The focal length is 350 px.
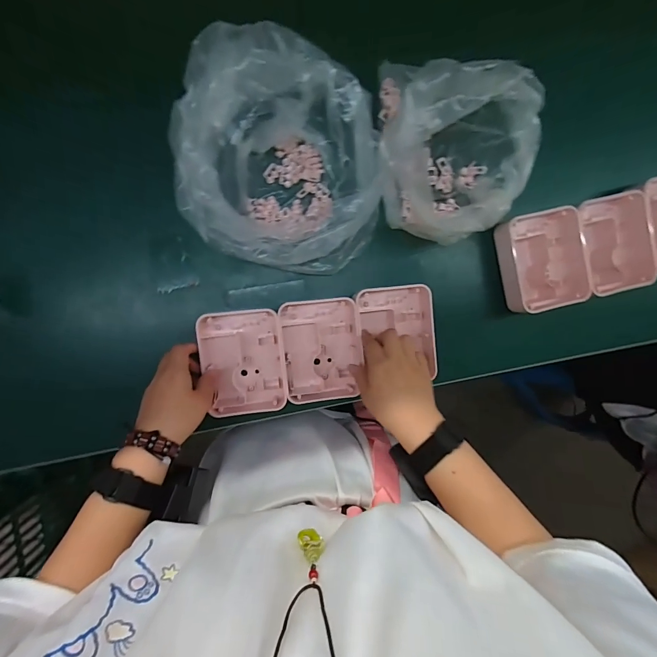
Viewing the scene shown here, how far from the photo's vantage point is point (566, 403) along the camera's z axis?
3.612 feet

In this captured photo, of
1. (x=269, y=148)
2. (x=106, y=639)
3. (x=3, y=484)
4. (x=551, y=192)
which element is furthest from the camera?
(x=551, y=192)

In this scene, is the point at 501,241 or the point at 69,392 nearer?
the point at 501,241

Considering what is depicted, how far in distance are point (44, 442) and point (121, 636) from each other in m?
0.538

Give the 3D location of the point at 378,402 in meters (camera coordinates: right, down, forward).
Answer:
(0.053, 0.077, 0.371)

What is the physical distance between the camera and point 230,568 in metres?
0.213

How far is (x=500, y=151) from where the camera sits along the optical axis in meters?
0.444

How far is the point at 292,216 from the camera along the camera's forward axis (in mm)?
454

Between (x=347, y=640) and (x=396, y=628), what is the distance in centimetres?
2.5

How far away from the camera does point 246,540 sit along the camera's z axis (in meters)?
0.239

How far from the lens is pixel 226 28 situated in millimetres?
350

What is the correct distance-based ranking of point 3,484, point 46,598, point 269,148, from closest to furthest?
point 46,598, point 269,148, point 3,484

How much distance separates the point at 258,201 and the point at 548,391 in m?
1.116

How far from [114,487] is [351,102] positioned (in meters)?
0.449

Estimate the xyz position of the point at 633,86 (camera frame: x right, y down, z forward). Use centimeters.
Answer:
(74.7, -59.3, 86.5)

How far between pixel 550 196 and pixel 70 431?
4.461 ft

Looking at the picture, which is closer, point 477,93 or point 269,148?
point 477,93

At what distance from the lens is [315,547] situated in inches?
9.29

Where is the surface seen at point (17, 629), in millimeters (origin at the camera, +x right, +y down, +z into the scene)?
(-191, 185, 217)

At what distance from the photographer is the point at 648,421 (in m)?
0.706

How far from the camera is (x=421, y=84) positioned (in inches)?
11.66

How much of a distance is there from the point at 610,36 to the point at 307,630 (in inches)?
51.30
